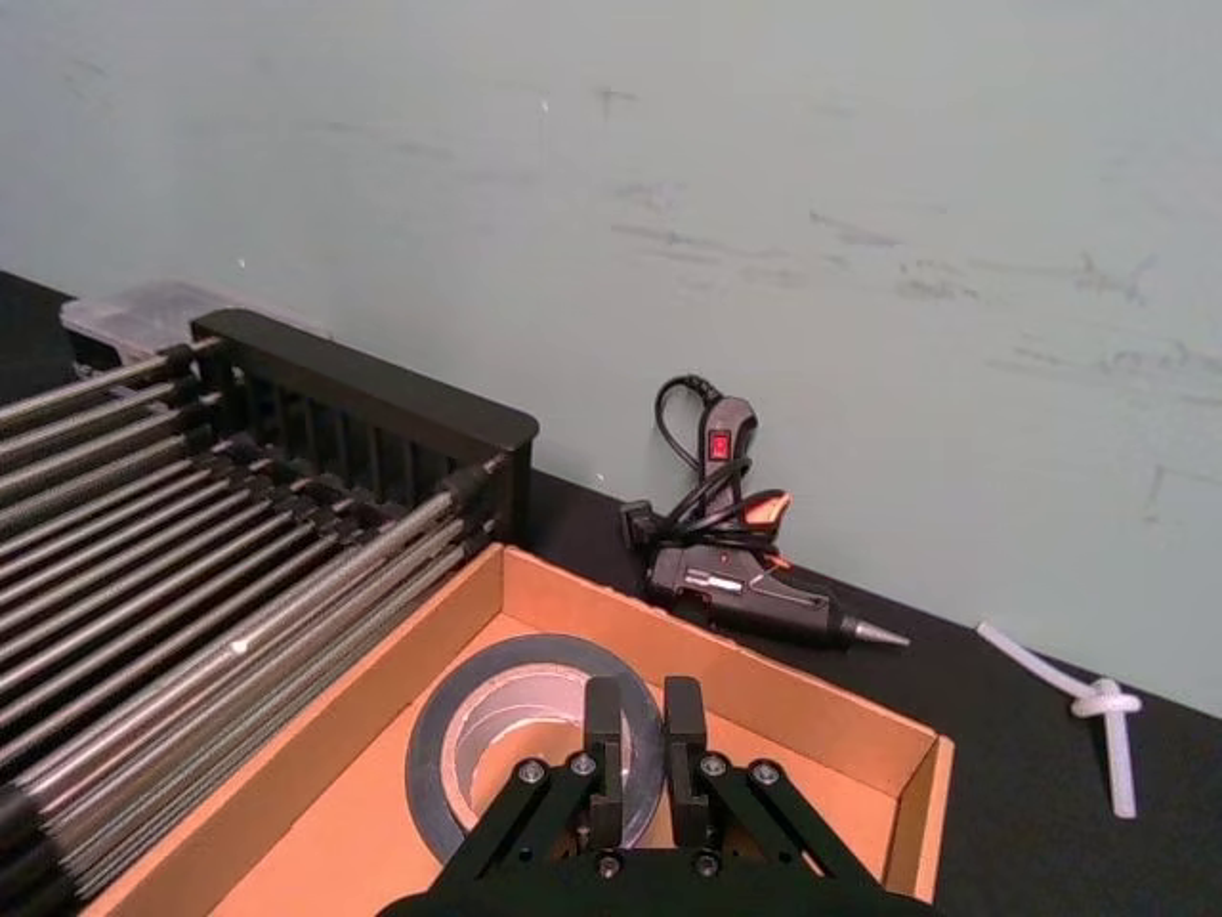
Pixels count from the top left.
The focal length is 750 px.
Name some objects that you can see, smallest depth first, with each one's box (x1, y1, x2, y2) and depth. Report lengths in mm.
- metal rod: [34, 520, 464, 850]; 237 mm
- metal rod: [53, 546, 464, 875]; 253 mm
- orange cardboard box: [86, 546, 953, 917]; 263 mm
- metal rod: [0, 491, 250, 663]; 312 mm
- metal rod: [0, 338, 220, 436]; 332 mm
- metal rod: [0, 434, 191, 535]; 349 mm
- metal rod: [0, 468, 212, 606]; 365 mm
- metal rod: [0, 382, 178, 468]; 368 mm
- metal rod: [0, 409, 191, 502]; 371 mm
- metal rod: [0, 480, 231, 634]; 372 mm
- metal rod: [0, 458, 193, 560]; 386 mm
- clear plastic container: [61, 281, 330, 376]; 481 mm

